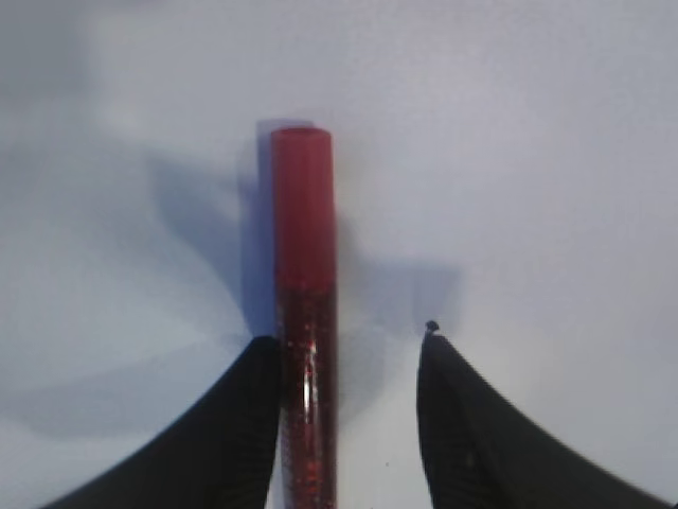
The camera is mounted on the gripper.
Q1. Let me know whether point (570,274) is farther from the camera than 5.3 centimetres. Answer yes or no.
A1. Yes

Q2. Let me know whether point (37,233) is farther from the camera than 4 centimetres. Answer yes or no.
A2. Yes

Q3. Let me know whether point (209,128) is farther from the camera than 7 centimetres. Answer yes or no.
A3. Yes

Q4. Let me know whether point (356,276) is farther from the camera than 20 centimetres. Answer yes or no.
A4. No

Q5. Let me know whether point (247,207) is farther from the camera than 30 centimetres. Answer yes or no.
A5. No

